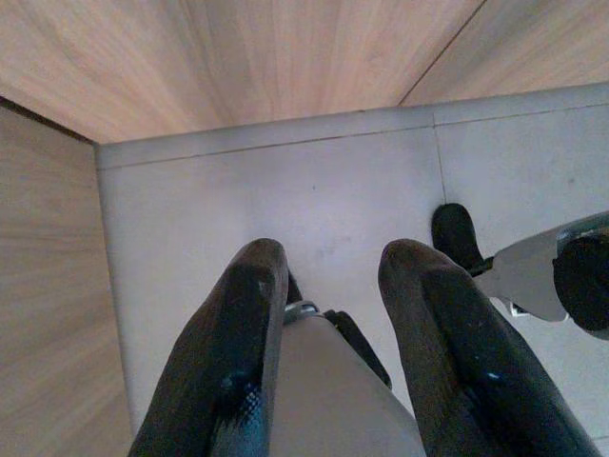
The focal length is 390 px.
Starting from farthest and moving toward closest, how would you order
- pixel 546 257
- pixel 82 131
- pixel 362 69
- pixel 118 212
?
pixel 118 212, pixel 82 131, pixel 362 69, pixel 546 257

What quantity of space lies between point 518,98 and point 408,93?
9.31 inches

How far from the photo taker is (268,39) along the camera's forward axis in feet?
1.167

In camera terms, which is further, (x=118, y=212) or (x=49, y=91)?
(x=118, y=212)

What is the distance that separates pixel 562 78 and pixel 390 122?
265 mm

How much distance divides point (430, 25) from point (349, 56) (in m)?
0.087

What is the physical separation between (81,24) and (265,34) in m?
0.146

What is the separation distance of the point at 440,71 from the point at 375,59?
0.115 meters

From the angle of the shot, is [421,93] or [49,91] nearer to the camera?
[49,91]

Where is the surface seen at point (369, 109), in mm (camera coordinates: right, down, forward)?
(106, -196, 647)

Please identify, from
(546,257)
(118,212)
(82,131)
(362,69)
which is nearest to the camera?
(546,257)

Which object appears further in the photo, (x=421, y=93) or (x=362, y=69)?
(x=421, y=93)

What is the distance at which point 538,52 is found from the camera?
0.474 meters

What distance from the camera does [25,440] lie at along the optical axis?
1.246ft

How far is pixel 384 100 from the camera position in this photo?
585 millimetres

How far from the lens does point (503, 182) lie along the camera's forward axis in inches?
26.05

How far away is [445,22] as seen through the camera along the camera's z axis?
0.369 meters

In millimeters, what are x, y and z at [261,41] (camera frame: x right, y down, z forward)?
(-42, -171, 356)

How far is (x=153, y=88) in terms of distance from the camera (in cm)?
42.5

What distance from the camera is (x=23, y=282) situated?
0.407 metres

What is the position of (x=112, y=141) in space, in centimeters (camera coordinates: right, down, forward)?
(-30.2, -13.3, 59.9)

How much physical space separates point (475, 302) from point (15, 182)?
48.8 cm

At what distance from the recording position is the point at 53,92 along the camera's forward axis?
0.397m
